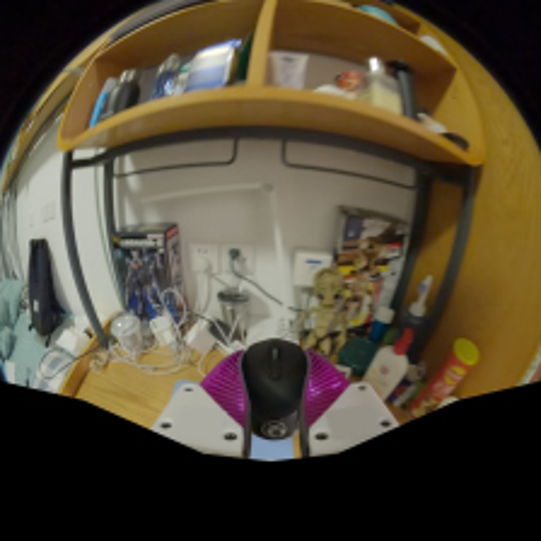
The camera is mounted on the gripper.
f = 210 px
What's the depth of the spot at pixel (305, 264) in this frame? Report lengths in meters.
0.515 m.

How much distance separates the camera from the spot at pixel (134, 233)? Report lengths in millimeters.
454 mm.

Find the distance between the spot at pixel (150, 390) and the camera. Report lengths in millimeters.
374 mm.

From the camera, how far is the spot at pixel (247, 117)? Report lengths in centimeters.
26.4 cm.

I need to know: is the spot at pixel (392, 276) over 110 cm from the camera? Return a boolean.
False

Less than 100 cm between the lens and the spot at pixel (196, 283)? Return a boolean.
True

